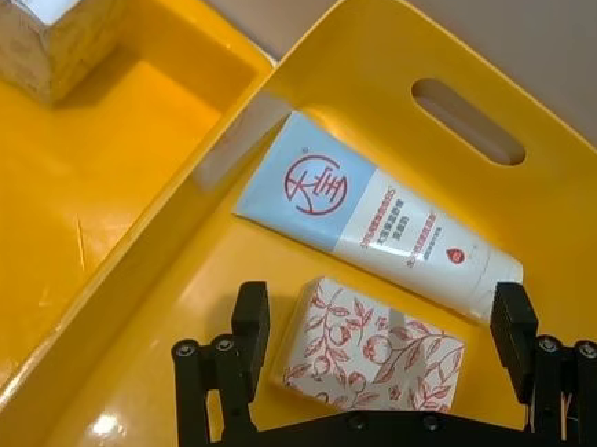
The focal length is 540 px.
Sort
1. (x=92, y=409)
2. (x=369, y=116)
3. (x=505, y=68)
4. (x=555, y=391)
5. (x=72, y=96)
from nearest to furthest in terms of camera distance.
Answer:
(x=555, y=391) < (x=505, y=68) < (x=92, y=409) < (x=72, y=96) < (x=369, y=116)

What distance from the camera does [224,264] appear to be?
0.329m

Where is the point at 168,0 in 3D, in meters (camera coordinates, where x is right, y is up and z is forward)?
(-0.068, 0.117, 0.283)

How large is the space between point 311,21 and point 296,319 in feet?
0.585

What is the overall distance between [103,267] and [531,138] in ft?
0.752

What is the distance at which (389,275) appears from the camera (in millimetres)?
328

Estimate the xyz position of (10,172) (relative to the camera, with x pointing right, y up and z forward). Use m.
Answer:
(-0.157, 0.028, 0.308)

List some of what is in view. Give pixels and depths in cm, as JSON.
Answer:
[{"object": "patterned box", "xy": [374, 348], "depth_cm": 30.2}]

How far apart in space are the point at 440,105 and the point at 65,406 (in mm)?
260

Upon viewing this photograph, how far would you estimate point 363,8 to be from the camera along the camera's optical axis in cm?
27.1

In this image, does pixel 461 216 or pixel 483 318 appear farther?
pixel 461 216

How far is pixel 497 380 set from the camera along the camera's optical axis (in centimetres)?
30.2

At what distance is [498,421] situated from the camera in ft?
0.919

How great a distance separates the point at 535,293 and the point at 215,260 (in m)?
0.192

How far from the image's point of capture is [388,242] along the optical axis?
0.319m

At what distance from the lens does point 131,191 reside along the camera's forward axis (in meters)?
0.322

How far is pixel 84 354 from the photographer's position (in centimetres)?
25.2

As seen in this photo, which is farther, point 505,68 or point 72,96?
point 72,96
